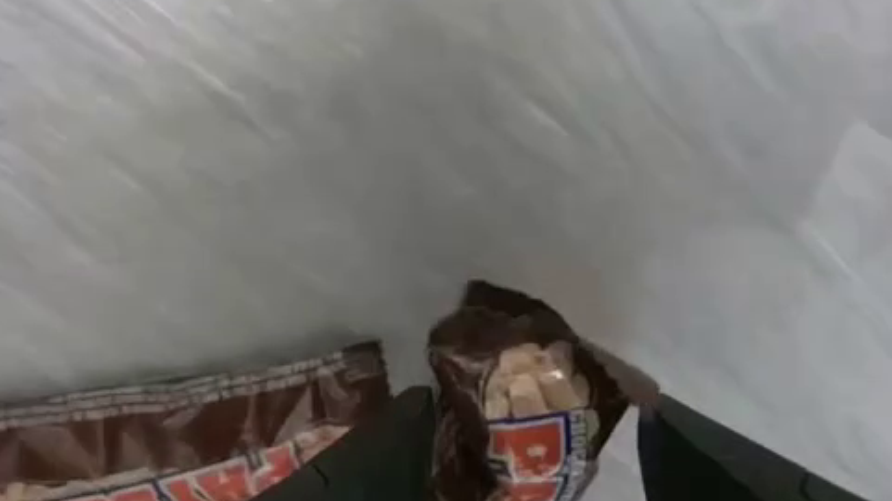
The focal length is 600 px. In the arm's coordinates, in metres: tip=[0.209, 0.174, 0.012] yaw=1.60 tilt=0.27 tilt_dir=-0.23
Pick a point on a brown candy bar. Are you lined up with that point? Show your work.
Brown candy bar: at (509, 448)
Where the gripper would land: (542, 410)
Offset right in the picture ≈ -0.005 m
Offset up in the picture ≈ 0.004 m
Picture right, in the arm's axes = (cos(yaw), sin(yaw)) = (cos(1.60), sin(1.60)) = (-0.029, 1.000)
Picture up, in the arm's axes = (-sin(yaw), cos(yaw)) = (-1.000, -0.029)
Move = offset right × picture right + offset up × picture up = -0.005 × (-0.029, 1.000) + 0.004 × (-1.000, -0.029) = (-0.004, -0.005) m
Goal = tip + move = (0.209, 0.174) + (-0.004, -0.005) = (0.205, 0.169) m
Distance to move = √((-0.004)² + (-0.005)²) = 0.006 m
Lined up (within 0.02 m)? 0.006 < 0.02, so yes
